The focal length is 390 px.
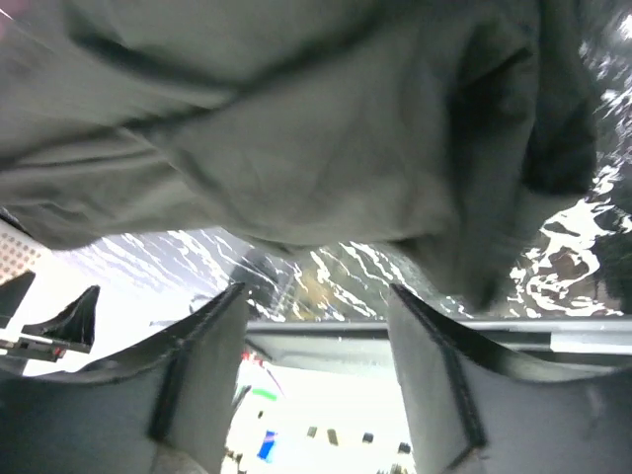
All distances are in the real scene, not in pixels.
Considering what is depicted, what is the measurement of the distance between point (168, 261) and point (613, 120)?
43.8 centimetres

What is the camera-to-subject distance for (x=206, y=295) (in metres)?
0.520

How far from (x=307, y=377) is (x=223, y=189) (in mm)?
546

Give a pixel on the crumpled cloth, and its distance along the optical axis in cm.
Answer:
[295,139], 18.1 cm

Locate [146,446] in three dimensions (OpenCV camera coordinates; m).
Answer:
(-0.030, 0.036, 0.066)

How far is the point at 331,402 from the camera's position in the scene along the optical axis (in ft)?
2.650

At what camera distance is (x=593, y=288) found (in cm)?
22.8

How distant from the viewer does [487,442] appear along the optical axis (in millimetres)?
64

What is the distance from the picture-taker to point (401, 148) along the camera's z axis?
0.545 ft

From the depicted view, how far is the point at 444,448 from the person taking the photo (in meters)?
0.085

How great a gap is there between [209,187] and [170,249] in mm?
240

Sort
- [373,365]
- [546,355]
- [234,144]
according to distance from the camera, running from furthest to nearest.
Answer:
[373,365] > [546,355] > [234,144]

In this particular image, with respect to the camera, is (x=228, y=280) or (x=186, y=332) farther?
(x=228, y=280)

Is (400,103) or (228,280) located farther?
(228,280)

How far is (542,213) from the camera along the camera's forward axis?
0.179 metres

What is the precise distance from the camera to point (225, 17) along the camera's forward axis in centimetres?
16.1

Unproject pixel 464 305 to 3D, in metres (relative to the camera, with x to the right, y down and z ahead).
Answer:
(0.111, 0.050, 0.297)

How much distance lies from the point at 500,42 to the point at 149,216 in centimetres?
27.3
